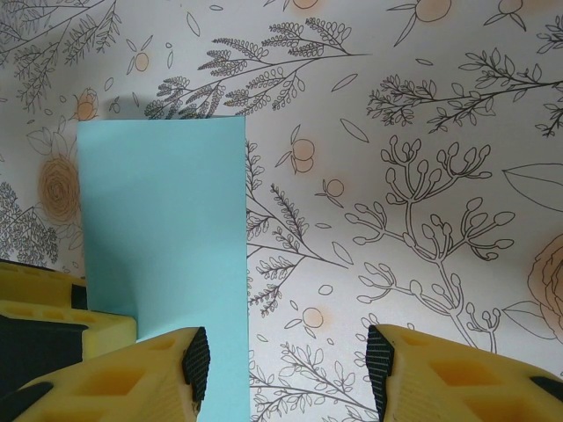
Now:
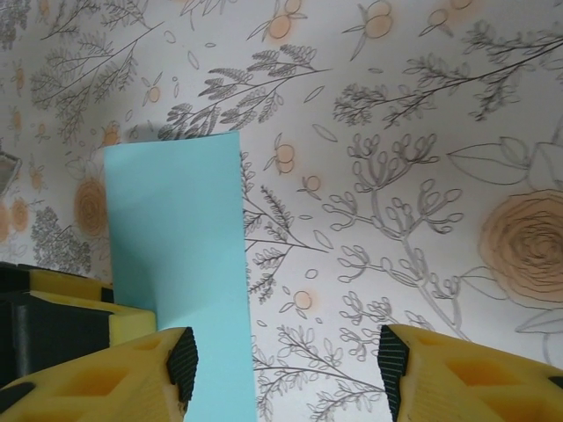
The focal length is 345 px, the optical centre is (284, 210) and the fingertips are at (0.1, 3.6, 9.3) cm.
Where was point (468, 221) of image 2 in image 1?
[519, 249]
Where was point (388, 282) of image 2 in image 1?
[416, 307]
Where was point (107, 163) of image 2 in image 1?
[80, 139]
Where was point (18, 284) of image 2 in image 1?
out of view
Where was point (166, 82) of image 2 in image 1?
[158, 48]
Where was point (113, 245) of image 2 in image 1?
[85, 238]
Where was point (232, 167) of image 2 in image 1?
[236, 159]
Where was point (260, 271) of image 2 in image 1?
[264, 281]
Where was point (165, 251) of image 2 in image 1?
[150, 249]
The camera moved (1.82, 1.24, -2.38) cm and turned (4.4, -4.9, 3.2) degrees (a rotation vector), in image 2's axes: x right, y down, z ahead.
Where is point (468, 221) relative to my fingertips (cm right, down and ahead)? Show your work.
In image 1: (519, 249)
Lens distortion: small
Corrected for the turn = (519, 249) rotated by (-4.4, 4.9, -3.2) degrees = (571, 264)
Parallax in x = 571 - 468 = 103 px
Pixels from centre = 571 - 284 = 287 px
Depth = (focal length · move right - pixels from centre · move ahead) / parallax = (345 · 1.82 - 287 · (-2.38)) / 103 = (627.9 - (-683.06)) / 103 = 1310.96 / 103 = 12.7 cm
Right of the camera = (x - centre x) · depth / focal length = (468 - 284) · 12.7 / 345 = 6.8 cm
Down from the camera = (y - centre y) · depth / focal length = (221 - 210) · 12.7 / 345 = 0.4 cm
Offset = (right, down, depth) - fingertips = (6.8, 0.4, 12.7) - (0.1, 3.6, 9.3) = (6.7, -3.2, 3.4) cm
Is that point where the fingertips would close? no
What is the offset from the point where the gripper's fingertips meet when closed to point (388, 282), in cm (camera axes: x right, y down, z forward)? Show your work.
In image 1: (416, 307)
Lens distortion: small
Corrected for the turn = (416, 307) rotated by (-4.4, 4.9, -3.2) degrees = (461, 332)
Parallax in x = 461 - 388 = 73 px
Pixels from centre = 461 - 284 = 177 px
Depth = (focal length · move right - pixels from centre · move ahead) / parallax = (345 · 1.82 - 177 · (-2.38)) / 73 = (627.9 - (-421.26)) / 73 = 1049.16 / 73 = 14.4 cm
Right of the camera = (x - centre x) · depth / focal length = (388 - 284) · 14.4 / 345 = 4.3 cm
Down from the camera = (y - centre y) · depth / focal length = (282 - 210) · 14.4 / 345 = 3.0 cm
Offset = (right, down, depth) - fingertips = (4.3, 3.0, 14.4) - (0.1, 3.6, 9.3) = (4.2, -0.6, 5.1) cm
Is that point where the fingertips would close? no
